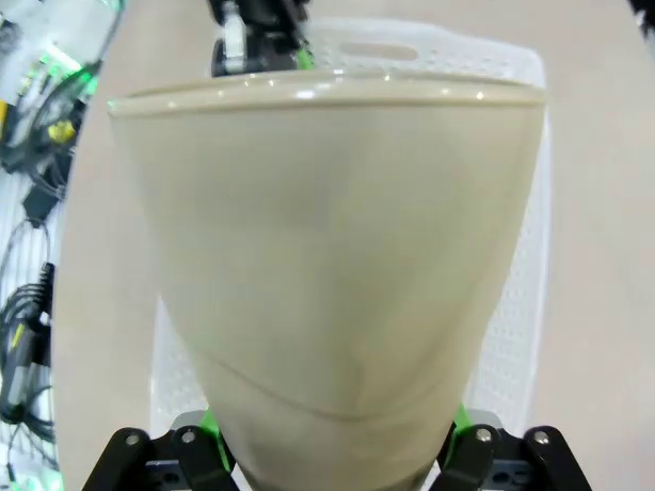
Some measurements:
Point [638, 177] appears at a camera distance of 255 millimetres.
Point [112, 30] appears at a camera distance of 491 millimetres.
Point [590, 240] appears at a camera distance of 253 millimetres.
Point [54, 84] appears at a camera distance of 472 millimetres.
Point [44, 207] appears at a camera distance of 464 millimetres.
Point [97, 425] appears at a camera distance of 276 millimetres.
